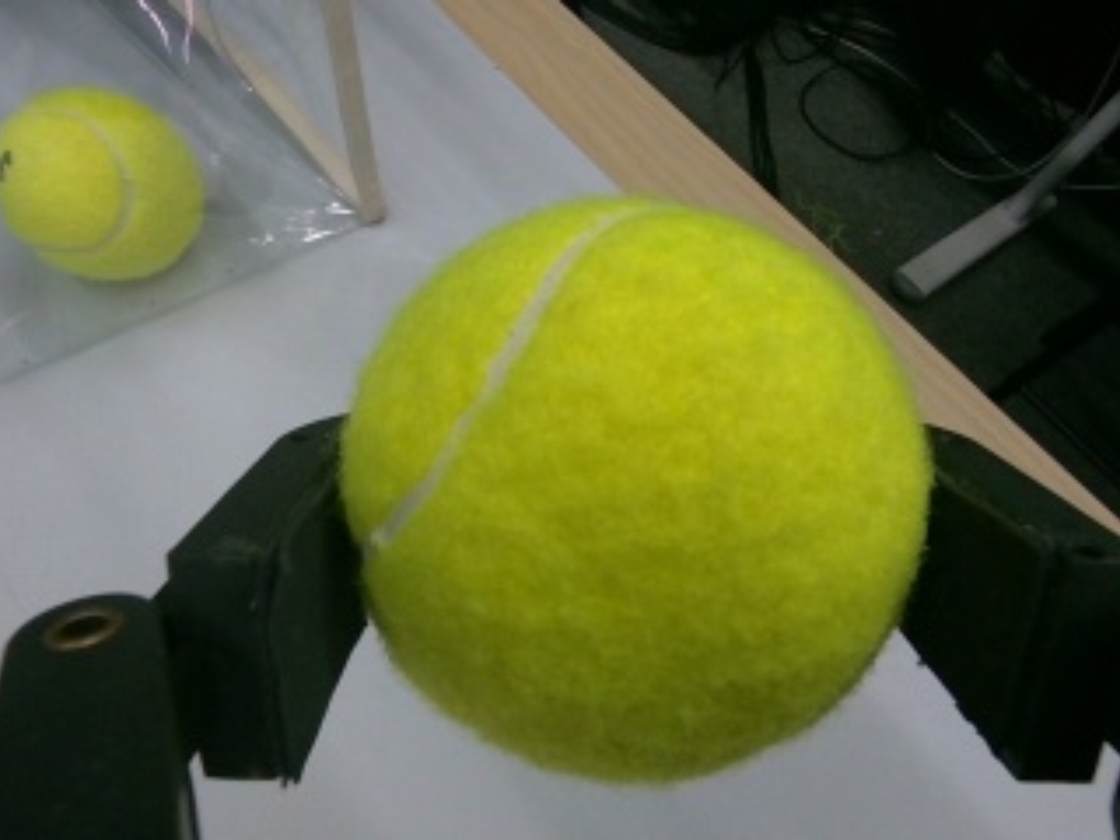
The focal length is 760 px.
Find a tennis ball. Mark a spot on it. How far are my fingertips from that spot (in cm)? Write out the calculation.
Where the fingertips would meet: at (615, 463), depth ≈ 11.2 cm
Tennis ball: at (96, 176), depth ≈ 24.9 cm
Ahead = object depth - fingertip depth = 24.9 - 11.2 = 13.7 cm
Right of the fingertips ≈ -16.0 cm
Down from the fingertips ≈ -8.6 cm
Distance = √(ahead² + right² + down²) = √(13.7² + (-16.0)² + (-8.6)²) = 22.8 cm
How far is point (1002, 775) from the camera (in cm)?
27.3
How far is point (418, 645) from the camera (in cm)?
7.5
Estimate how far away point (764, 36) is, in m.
1.63
